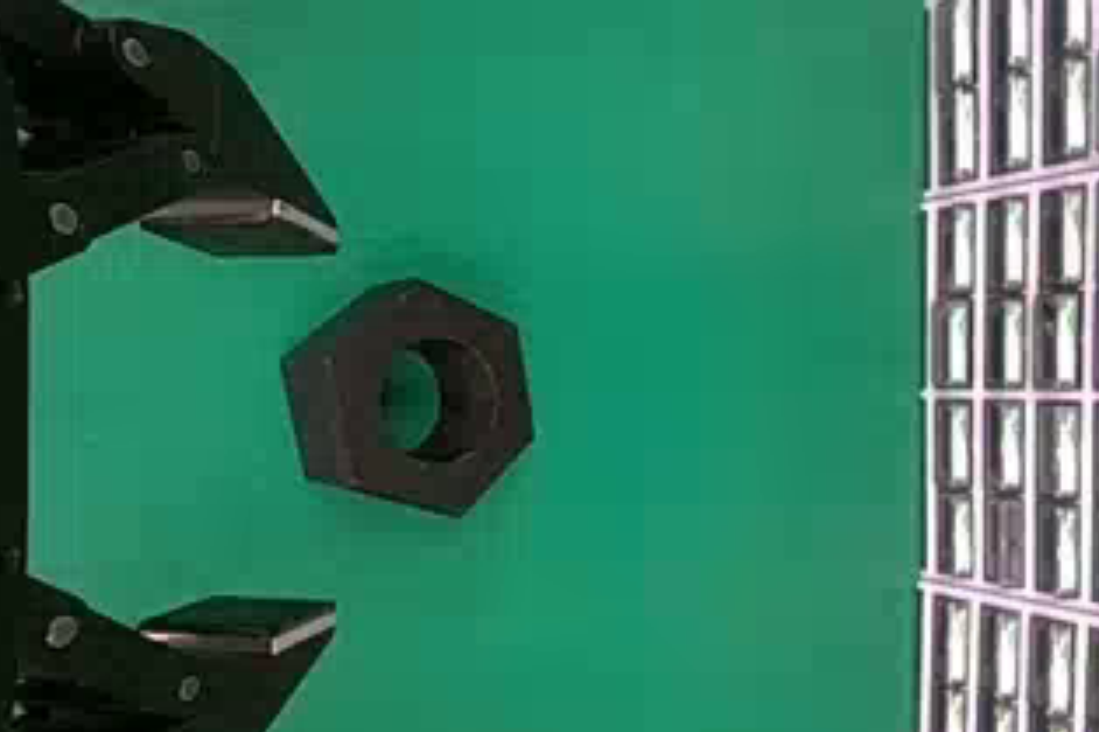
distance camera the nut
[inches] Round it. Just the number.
11
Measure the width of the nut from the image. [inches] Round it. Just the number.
4
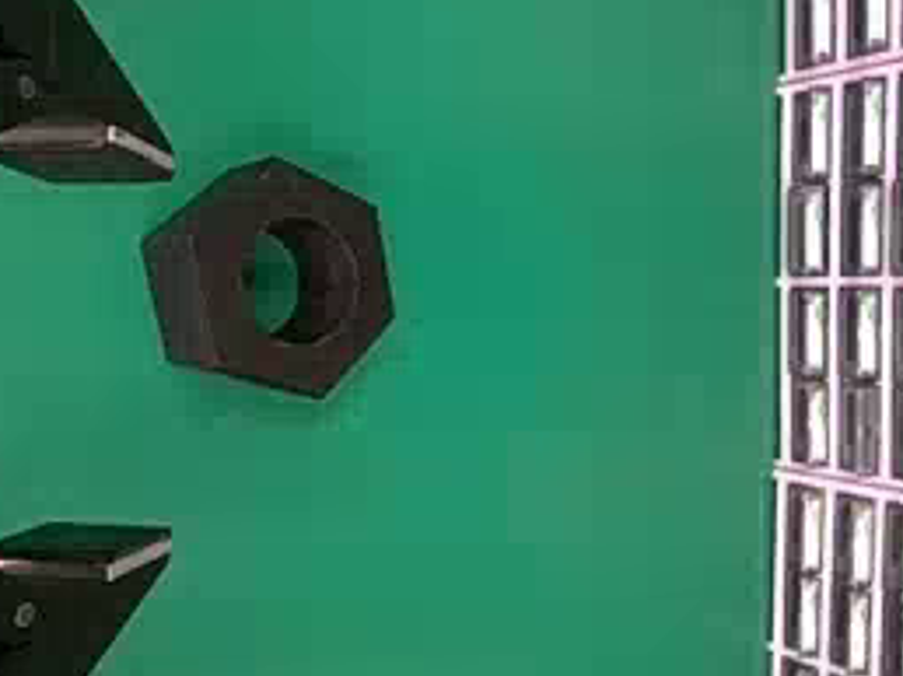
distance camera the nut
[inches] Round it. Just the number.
12
